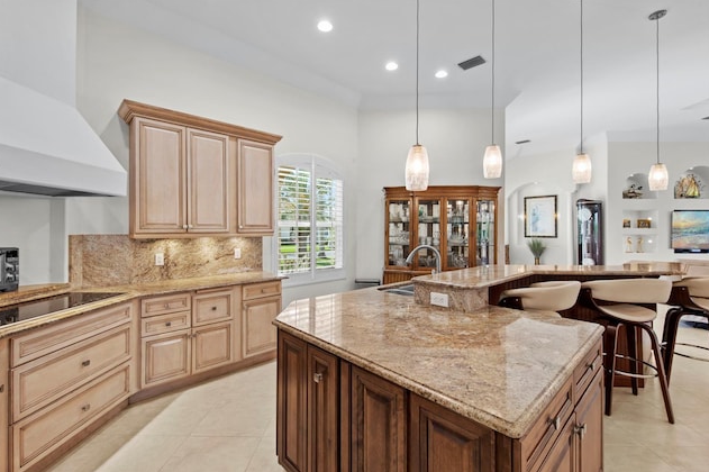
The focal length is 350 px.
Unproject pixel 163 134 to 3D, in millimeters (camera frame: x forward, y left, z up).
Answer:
(3207, 1756, 934)

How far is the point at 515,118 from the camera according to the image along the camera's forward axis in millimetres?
6429

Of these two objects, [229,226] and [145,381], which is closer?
[145,381]

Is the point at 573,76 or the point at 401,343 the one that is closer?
the point at 401,343

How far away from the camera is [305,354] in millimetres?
1732

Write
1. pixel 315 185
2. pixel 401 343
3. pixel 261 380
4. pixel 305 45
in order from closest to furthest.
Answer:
1. pixel 401 343
2. pixel 261 380
3. pixel 305 45
4. pixel 315 185

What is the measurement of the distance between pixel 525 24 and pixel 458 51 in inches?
29.4

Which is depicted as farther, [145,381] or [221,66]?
[221,66]

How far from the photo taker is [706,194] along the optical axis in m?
7.44

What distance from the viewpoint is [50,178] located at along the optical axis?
2.07m

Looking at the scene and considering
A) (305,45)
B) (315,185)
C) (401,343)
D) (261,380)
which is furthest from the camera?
(315,185)

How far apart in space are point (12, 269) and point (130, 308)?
0.83 metres

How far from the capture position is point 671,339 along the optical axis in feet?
9.93

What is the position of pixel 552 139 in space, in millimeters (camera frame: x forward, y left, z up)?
(7898, -4445, 2161)

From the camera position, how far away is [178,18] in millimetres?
3486

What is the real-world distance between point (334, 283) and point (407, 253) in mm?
1170

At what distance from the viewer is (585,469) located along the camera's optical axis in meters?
1.56

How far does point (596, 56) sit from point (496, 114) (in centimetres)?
139

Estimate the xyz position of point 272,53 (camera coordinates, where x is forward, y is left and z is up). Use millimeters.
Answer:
(4146, 974, 2164)

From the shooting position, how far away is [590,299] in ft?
9.24

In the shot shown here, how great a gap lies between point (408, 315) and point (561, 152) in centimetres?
817

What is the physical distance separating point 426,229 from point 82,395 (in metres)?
4.17

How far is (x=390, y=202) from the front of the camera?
522cm
